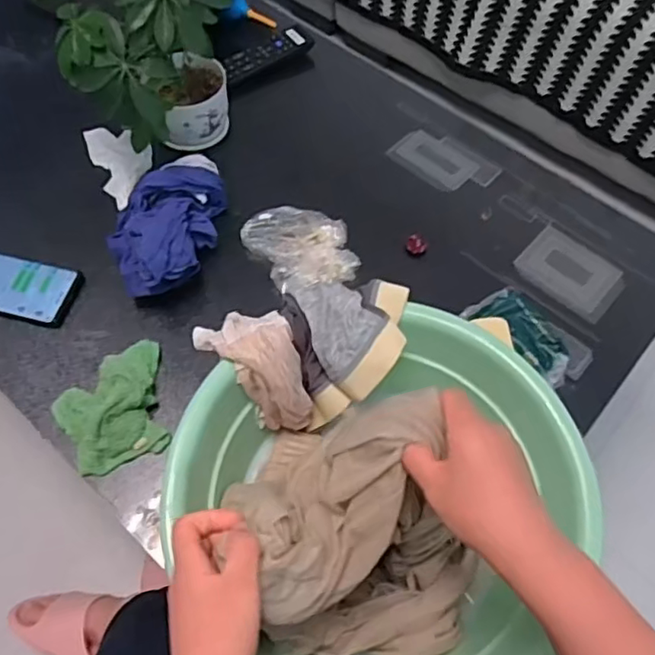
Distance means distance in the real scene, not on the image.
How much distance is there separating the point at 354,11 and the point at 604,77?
60.7 cm

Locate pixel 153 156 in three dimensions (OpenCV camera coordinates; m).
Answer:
(-0.236, -0.232, 0.828)

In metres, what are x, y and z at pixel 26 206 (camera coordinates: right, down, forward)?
(-0.386, -0.155, 0.782)

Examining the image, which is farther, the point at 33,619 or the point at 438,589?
the point at 33,619

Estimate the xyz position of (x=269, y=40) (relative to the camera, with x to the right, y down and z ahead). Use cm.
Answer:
(-8.8, -43.3, 92.1)

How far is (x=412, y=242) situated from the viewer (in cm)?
76.4

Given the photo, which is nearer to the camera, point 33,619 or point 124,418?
point 124,418

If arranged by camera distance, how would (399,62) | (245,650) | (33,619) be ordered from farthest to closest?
(399,62), (33,619), (245,650)

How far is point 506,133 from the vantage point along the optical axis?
4.615ft

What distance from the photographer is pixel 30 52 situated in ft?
3.012

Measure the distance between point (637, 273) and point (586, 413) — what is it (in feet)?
0.600

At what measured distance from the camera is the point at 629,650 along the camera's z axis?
309mm

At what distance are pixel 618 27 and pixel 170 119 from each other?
83.3cm

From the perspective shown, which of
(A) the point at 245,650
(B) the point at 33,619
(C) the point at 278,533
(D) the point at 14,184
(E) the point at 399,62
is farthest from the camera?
(E) the point at 399,62

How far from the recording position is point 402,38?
1.403 meters

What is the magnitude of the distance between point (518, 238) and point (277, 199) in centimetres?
32.0

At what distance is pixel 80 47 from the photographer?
62.0 cm

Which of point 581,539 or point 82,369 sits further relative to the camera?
point 82,369

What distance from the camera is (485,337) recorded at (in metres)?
0.568

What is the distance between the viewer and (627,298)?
732 mm

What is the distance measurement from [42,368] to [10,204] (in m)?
0.250

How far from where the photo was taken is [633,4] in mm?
1079

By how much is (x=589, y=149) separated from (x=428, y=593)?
1087 mm
